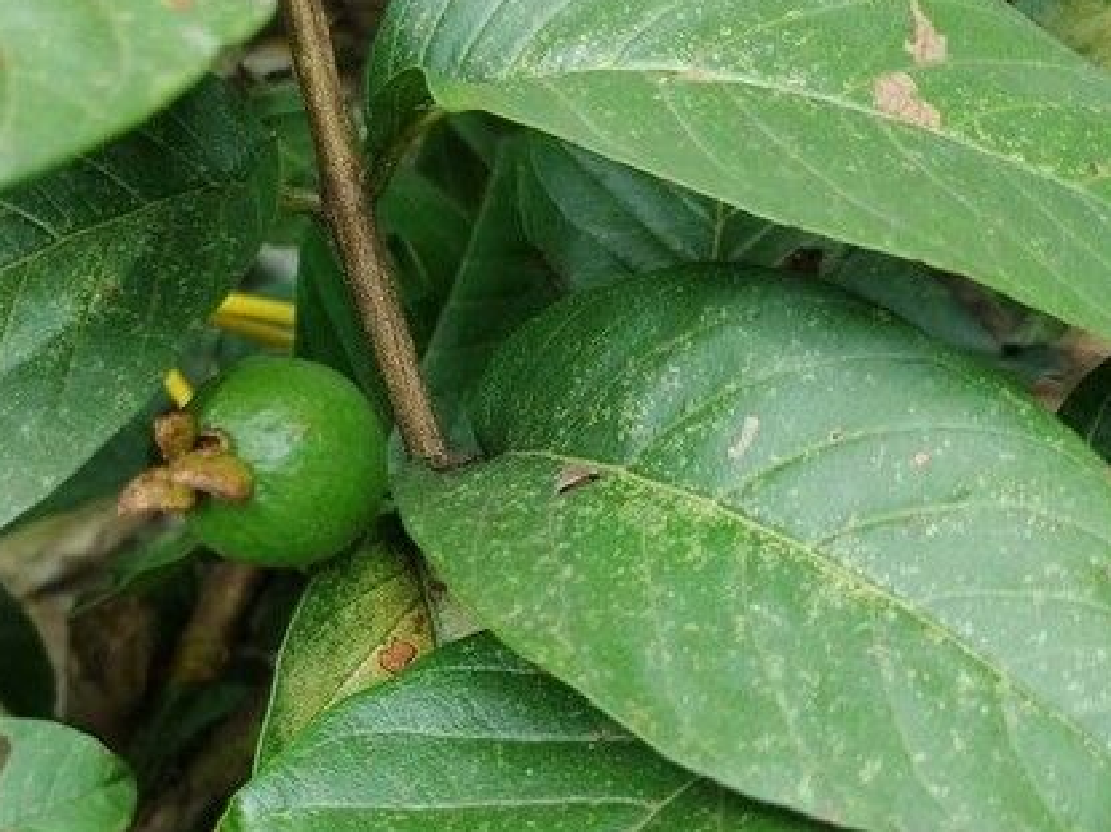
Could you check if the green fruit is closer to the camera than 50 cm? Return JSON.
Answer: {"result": true}
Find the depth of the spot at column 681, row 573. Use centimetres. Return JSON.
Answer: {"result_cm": 33.3}
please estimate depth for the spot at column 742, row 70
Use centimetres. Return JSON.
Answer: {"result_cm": 34.3}
